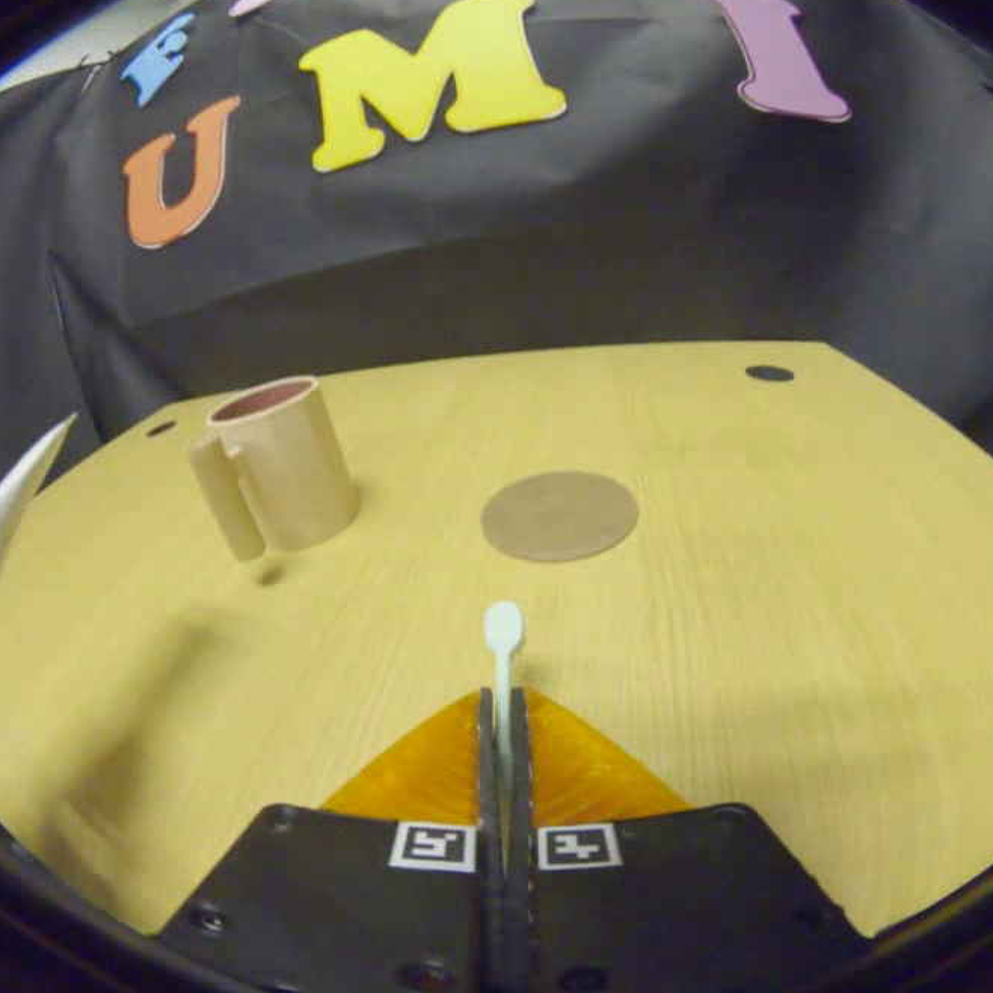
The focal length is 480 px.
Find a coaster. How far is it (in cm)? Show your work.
Location: (562, 513)
Opposite edges: (482, 516), (637, 516)
Apparent span = 637 - 482 = 155 px
Physical span: about 9.4 cm
Depth = focal length * physical span / apparent span = 480 * 9.4 / 155 = 29.1 cm
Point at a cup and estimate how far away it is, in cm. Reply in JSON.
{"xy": [276, 462], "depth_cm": 26.1}
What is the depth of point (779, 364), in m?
0.487
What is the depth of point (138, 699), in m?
0.181
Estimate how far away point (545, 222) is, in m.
0.518
